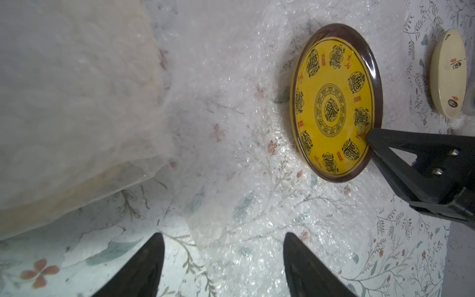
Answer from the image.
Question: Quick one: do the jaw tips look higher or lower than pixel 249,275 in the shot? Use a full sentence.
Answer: The jaw tips are higher in the shot.

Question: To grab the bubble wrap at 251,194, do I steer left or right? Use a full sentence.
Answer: The side of the gripper that the bubble wrap at 251,194 is on is the right.

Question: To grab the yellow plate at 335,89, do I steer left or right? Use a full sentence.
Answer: The side of the gripper that the yellow plate at 335,89 is on is the right.

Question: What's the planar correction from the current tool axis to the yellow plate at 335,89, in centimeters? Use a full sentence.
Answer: Aligning the claw with the yellow plate at 335,89 in the gripper's own frame takes 12.1 cm right and 5.9 cm up.

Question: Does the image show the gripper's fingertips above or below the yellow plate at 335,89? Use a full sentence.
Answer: In the image, the gripper's fingertips are below the yellow plate at 335,89.

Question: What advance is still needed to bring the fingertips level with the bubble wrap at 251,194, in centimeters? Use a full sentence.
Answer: Only counting the approach direction, the bubble wrap at 251,194 is forward of the fingertip plane by 5.2 cm.

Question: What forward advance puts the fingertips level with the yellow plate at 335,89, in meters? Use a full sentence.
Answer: Along the gripper's pointing direction, the yellow plate at 335,89 lies ahead of the fingertips by 0.128 m.

